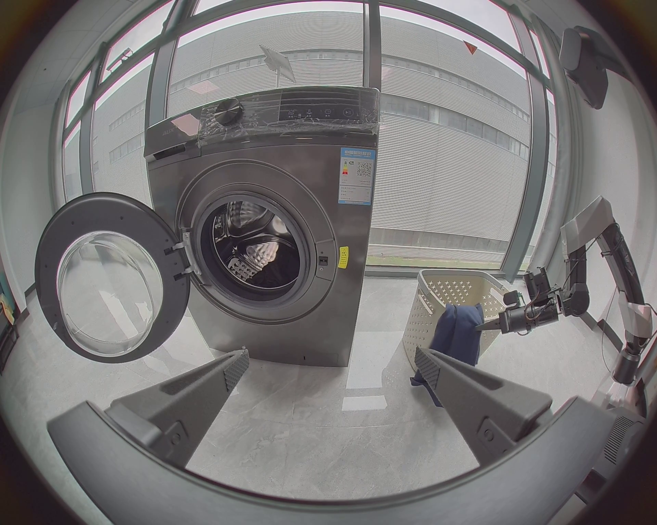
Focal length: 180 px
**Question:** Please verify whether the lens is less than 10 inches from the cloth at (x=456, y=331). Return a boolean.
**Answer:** false

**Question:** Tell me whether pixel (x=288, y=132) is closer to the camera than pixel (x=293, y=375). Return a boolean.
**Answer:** true

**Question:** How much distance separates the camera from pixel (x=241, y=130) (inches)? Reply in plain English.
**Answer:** The camera is separated from pixel (x=241, y=130) by 10.9 inches.

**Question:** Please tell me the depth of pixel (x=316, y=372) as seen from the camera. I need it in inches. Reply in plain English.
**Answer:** The distance between the lens and pixel (x=316, y=372) is 24.0 inches.

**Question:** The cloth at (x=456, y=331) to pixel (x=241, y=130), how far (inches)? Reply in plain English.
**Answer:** The estimated distance from pixel (x=241, y=130) to the cloth at (x=456, y=331) is 27.2 inches.

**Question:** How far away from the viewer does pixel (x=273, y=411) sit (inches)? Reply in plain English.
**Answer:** The camera sees pixel (x=273, y=411) at a depth of 18.2 inches.

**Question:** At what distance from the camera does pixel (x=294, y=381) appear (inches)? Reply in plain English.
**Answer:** The z-distance from the camera to pixel (x=294, y=381) is 22.4 inches.

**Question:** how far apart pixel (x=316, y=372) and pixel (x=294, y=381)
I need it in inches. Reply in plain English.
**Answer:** The actual distance between pixel (x=316, y=372) and pixel (x=294, y=381) is close to 3.6 inches.

